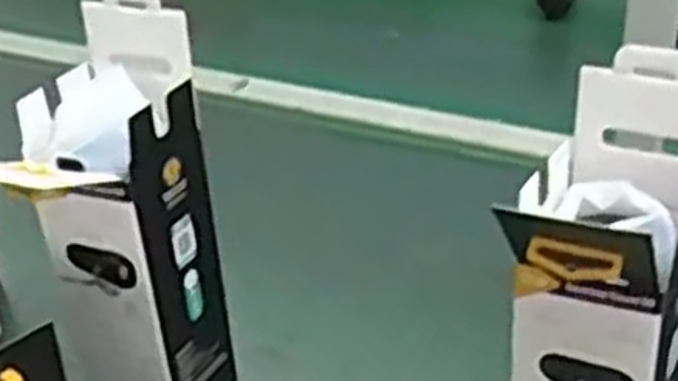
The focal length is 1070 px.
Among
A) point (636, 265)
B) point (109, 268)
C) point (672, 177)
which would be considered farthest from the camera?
point (109, 268)

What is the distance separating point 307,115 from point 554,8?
36.0cm

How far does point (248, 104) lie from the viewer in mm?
1188

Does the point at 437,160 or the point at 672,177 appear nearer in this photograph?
the point at 672,177

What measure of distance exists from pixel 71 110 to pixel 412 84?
0.656m

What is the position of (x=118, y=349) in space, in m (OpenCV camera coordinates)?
(-0.144, 0.104, 0.695)

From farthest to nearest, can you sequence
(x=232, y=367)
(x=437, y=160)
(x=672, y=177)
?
(x=437, y=160) > (x=232, y=367) > (x=672, y=177)

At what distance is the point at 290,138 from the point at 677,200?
671mm

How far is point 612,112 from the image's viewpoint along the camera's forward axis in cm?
55.0

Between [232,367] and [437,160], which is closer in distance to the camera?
[232,367]

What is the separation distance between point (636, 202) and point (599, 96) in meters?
0.058

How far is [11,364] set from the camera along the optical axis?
56.2cm

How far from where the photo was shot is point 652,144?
54.8cm

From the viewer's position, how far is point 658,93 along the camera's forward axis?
1.747 feet

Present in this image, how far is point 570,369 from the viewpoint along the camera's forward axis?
540 mm

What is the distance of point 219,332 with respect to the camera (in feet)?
2.401

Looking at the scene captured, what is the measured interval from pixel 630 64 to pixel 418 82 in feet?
2.449

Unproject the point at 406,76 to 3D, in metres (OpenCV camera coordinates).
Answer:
(0.081, -0.136, 1.295)

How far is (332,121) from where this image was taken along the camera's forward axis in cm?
114.7

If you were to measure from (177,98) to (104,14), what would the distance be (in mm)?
70

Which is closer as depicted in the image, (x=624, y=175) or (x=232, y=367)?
(x=624, y=175)

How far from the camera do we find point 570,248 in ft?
1.566

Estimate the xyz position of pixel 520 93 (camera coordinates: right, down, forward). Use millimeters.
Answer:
(201, -106, 1185)
